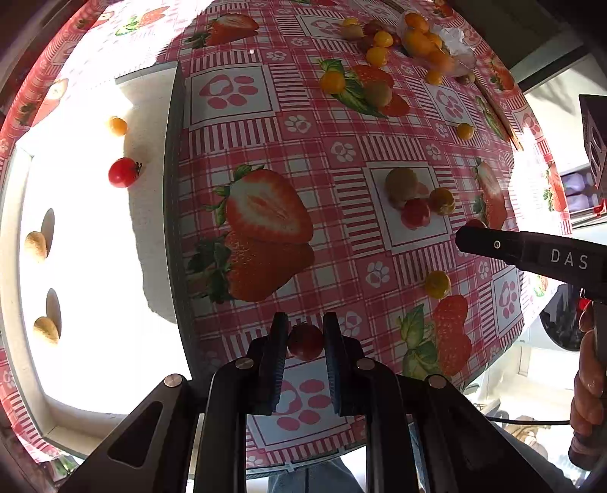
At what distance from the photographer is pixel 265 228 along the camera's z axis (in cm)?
14.4

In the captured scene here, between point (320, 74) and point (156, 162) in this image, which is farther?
point (320, 74)

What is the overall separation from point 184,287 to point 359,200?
12.9cm

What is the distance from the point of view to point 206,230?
136 millimetres

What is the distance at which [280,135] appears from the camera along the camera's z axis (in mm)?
152

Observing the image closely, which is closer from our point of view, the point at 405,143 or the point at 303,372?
the point at 303,372

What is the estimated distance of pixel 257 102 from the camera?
0.15m

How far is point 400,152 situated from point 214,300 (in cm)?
18.2

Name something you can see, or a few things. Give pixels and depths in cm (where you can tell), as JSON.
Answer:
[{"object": "red tomato", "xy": [305, 342], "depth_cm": 11.8}, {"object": "white tray", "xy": [91, 266]}]

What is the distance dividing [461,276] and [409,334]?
0.07m

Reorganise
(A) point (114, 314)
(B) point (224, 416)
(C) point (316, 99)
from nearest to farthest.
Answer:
1. (B) point (224, 416)
2. (A) point (114, 314)
3. (C) point (316, 99)

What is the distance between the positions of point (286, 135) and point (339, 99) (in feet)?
0.21

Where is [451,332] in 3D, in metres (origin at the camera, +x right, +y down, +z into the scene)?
(0.127, 0.064, 0.169)

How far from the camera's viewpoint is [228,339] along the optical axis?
13.4cm

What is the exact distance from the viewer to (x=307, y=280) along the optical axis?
5.81 inches

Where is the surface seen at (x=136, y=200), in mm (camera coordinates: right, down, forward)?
(-114, -39, 124)

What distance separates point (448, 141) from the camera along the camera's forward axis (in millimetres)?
190

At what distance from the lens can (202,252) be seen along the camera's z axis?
13.5cm
